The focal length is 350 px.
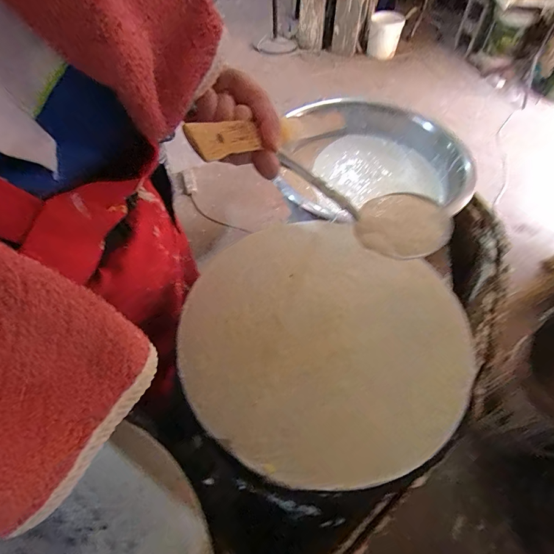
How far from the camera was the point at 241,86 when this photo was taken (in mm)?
297

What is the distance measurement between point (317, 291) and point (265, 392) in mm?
158

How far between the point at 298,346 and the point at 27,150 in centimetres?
33.9

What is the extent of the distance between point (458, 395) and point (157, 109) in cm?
43.3

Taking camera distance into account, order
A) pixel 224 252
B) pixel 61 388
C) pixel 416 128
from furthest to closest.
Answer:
pixel 416 128 → pixel 224 252 → pixel 61 388

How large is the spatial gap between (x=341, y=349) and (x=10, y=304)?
35.9cm

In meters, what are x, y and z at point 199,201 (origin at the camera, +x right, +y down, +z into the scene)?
(-0.401, -0.395, 1.814)

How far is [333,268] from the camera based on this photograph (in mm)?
524

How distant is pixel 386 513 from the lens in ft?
1.615

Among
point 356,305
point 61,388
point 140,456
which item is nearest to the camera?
point 61,388

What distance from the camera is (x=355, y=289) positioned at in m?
0.495

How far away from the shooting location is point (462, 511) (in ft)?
3.611

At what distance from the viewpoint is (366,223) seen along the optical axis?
0.383 m

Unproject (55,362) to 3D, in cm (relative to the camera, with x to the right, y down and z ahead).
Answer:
(-11.6, 4.5, 18.3)

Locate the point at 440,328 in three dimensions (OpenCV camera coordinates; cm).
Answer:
(21.8, 6.9, 46.5)

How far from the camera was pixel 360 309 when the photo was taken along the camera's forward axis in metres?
0.475

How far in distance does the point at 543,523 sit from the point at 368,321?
3.174 ft

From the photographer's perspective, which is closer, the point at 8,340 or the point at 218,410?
the point at 8,340

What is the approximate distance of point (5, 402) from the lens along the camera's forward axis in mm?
168

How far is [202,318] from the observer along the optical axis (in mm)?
482

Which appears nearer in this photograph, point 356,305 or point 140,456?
point 140,456

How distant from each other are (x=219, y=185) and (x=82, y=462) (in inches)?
70.80

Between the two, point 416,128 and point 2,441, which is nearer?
point 2,441
